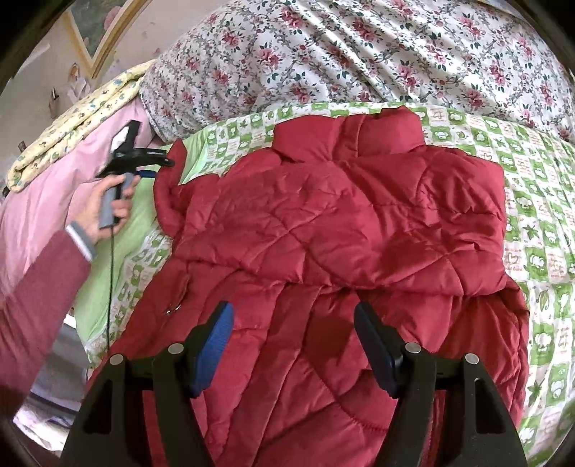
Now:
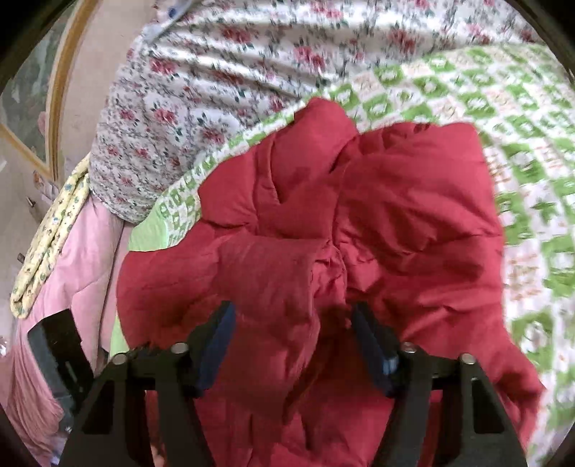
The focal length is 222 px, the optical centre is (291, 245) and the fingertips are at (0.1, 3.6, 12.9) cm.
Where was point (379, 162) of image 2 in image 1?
[455, 160]
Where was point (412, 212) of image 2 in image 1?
[467, 189]
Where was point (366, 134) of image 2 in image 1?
[432, 146]
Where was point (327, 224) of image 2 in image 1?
[415, 179]
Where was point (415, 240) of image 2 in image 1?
[464, 206]
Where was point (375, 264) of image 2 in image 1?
[435, 212]
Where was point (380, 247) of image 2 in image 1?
[442, 204]
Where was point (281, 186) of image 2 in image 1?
[363, 152]
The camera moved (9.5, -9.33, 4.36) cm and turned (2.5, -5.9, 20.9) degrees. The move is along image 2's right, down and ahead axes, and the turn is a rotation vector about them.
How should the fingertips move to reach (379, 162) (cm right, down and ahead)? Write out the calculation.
Match in image 1: (455, 160)
Lens distortion: too large to triangulate
Depth ≈ 12.0 cm
Right of the camera ≈ 5.3 cm
Down from the camera ≈ -5.1 cm
Offset = (right, down, depth) − fingertips = (5.3, -5.1, 12.0) − (0.1, 3.6, 12.9) = (5.2, -8.7, -0.9) cm
Would the fingertips close on that exact spot? no
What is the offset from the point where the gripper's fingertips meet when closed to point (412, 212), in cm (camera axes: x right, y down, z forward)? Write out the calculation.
Match in image 1: (467, 189)
Lens distortion: too large to triangulate
Depth ≈ 11.0 cm
Right of the camera ≈ 6.8 cm
Down from the camera ≈ -1.9 cm
Offset = (right, down, depth) − fingertips = (6.8, -1.9, 11.0) − (0.1, 3.6, 12.9) = (6.7, -5.5, -1.9) cm
Would the fingertips close on that exact spot? no
